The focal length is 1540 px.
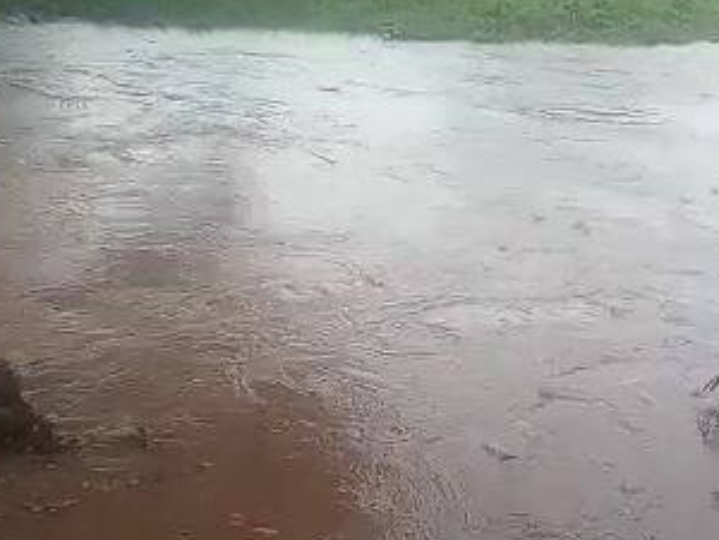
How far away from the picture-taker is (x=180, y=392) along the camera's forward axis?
6.05 m

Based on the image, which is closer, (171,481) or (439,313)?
(171,481)

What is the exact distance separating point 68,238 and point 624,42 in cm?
780

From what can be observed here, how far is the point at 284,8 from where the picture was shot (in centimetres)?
1323

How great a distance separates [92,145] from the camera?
9.16 meters

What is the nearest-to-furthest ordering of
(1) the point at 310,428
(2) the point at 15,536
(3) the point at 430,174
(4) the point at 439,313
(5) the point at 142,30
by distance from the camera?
(2) the point at 15,536
(1) the point at 310,428
(4) the point at 439,313
(3) the point at 430,174
(5) the point at 142,30

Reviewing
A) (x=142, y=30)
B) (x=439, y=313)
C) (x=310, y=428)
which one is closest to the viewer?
(x=310, y=428)

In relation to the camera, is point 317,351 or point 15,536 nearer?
point 15,536

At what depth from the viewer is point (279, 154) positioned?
9.49 m

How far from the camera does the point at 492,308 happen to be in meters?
7.39

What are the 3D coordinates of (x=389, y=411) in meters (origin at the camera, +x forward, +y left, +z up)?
(6.19, -0.12, -0.57)

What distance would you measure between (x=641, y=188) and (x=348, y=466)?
4.52m

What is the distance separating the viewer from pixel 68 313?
665 cm

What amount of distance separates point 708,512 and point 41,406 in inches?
98.3

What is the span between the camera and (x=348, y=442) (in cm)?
587

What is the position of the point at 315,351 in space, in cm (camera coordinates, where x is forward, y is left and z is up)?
(661, 19, -35)

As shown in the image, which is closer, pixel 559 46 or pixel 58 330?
pixel 58 330

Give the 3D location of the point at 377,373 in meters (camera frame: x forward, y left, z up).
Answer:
(6.50, -0.07, -0.43)

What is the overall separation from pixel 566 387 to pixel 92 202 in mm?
2908

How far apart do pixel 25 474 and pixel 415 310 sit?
251 cm

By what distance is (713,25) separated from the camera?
49.2 feet

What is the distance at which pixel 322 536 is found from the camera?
17.0ft

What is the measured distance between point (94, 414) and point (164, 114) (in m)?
4.55
